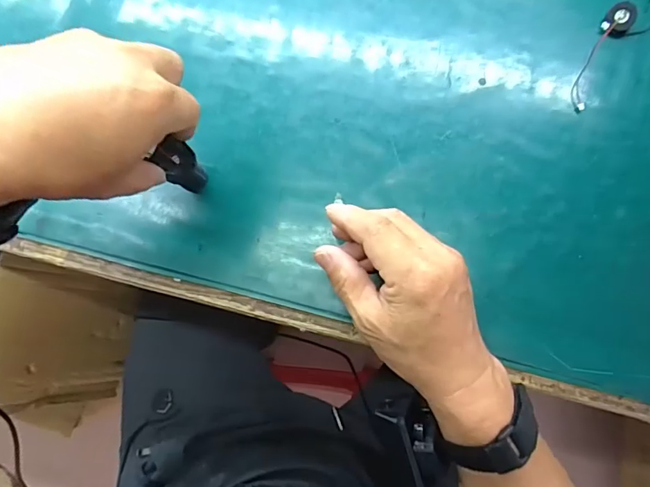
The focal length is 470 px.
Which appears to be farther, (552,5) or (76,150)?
(552,5)

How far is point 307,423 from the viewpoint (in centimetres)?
55.1

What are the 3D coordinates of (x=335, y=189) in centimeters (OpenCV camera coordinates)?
(1.0, -4.2, 36.9)

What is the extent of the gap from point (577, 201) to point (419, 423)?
201 mm

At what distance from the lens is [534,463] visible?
299mm

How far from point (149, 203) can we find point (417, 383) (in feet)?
0.807

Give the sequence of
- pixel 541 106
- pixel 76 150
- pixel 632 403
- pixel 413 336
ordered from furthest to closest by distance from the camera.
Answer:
pixel 541 106
pixel 632 403
pixel 413 336
pixel 76 150

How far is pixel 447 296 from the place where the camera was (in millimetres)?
273

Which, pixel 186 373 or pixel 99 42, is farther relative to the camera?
pixel 186 373

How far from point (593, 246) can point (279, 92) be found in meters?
0.269

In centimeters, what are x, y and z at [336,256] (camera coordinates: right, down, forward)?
(0.9, 0.9, 30.5)

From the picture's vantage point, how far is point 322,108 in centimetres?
37.9

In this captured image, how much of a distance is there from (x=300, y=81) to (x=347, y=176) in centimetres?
8.8

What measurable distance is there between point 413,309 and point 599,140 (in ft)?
0.693

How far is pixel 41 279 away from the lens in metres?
0.577

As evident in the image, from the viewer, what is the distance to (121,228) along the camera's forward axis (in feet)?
1.253

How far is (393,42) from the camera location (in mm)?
378

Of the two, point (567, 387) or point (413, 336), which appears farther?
point (567, 387)

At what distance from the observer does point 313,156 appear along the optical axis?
374mm

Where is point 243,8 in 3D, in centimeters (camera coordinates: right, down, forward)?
(-6.5, -19.2, 39.7)

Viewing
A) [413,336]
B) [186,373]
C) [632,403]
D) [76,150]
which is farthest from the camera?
[186,373]

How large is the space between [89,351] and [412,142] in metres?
0.515

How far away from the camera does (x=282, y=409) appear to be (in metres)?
0.561
